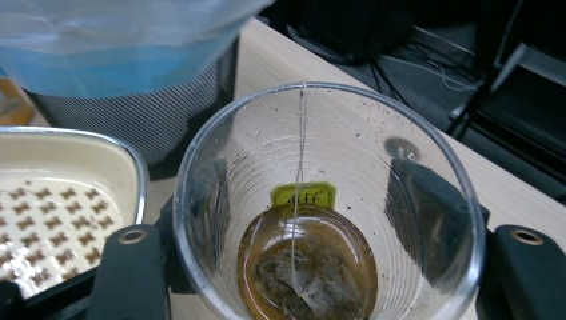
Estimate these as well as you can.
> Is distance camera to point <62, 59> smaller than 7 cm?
no
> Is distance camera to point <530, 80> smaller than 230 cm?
yes
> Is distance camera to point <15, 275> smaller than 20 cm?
yes
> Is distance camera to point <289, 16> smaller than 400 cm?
yes
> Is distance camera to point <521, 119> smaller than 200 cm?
yes
